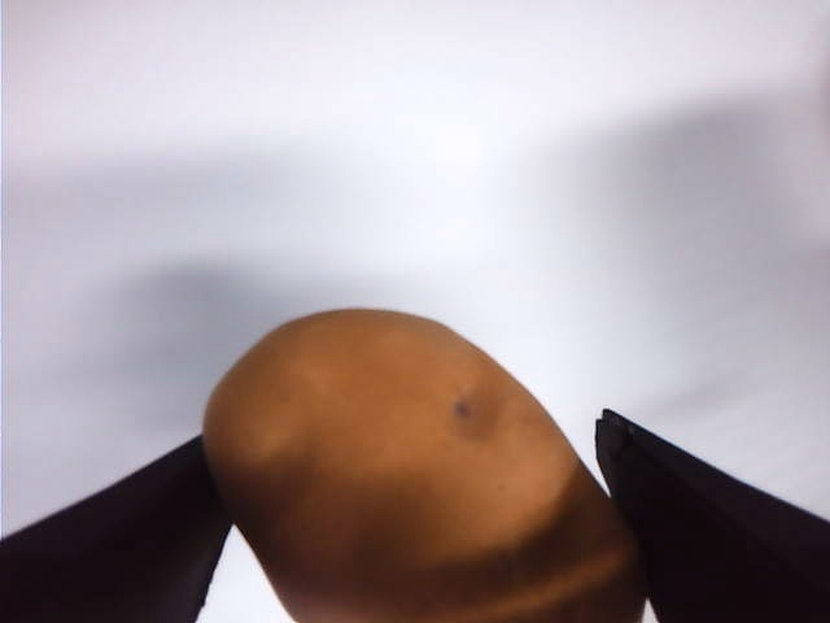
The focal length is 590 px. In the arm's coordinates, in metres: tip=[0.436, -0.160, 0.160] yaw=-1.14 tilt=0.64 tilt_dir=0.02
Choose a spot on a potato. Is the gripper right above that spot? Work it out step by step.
Potato: at (415, 473)
Where the gripper would land: (424, 431)
Offset right in the picture ≈ -0.012 m
Offset up in the picture ≈ -0.007 m
Picture right, in the arm's axes = (cos(yaw), sin(yaw)) = (cos(-1.14), sin(-1.14)) = (0.418, -0.909)
Picture up, in the arm's axes = (-sin(yaw), cos(yaw)) = (0.909, 0.418)
Move = offset right · picture right + offset up · picture up = -0.012 · (0.418, -0.909) + (-0.007) · (0.909, 0.418) = (-0.011, 0.008) m
New position = tip + move = (0.436, -0.160) + (-0.011, 0.008) = (0.425, -0.152) m
Distance to move = √((-0.011)² + 0.008²) = 0.014 m
Lined up (within 0.02 m)? 0.014 < 0.02, so yes
